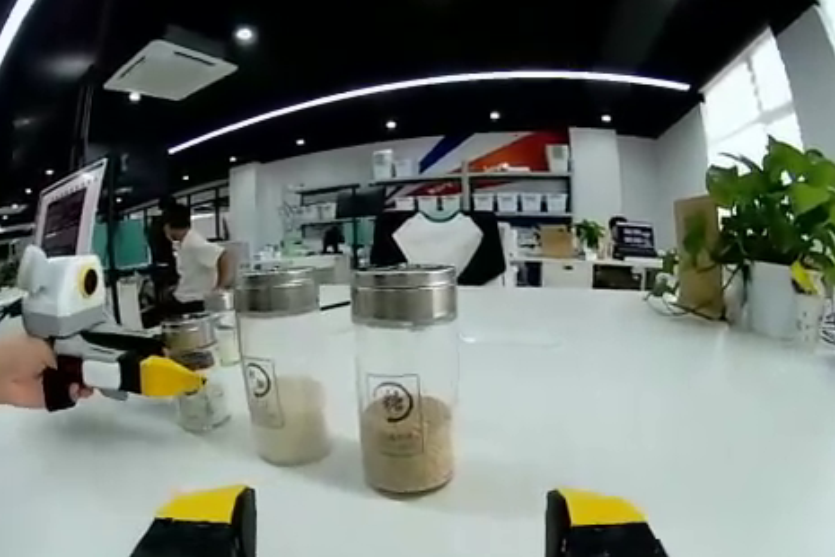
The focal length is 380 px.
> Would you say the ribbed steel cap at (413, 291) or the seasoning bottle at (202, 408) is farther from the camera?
the seasoning bottle
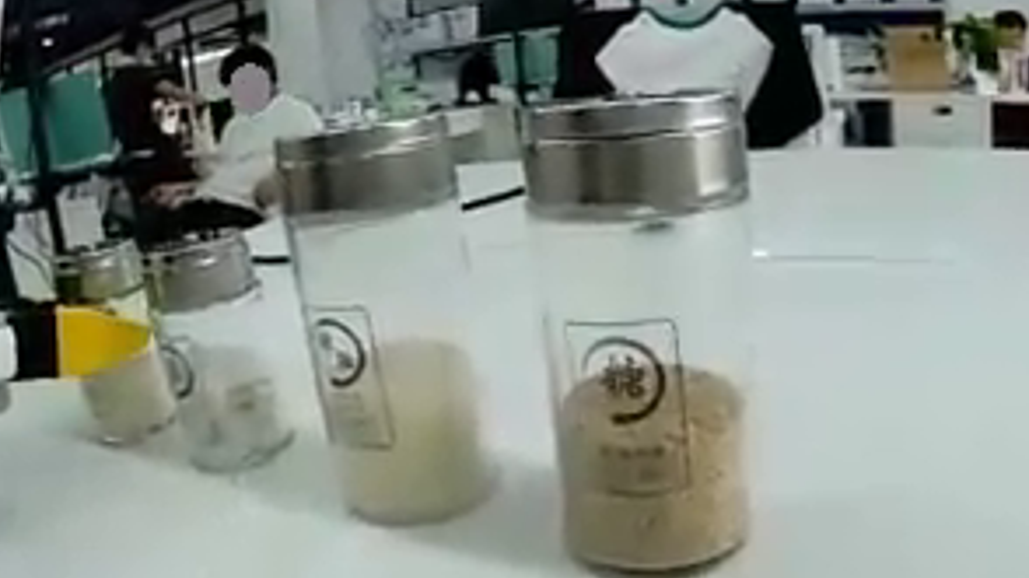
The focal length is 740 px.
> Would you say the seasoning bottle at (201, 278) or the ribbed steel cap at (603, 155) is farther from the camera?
the seasoning bottle
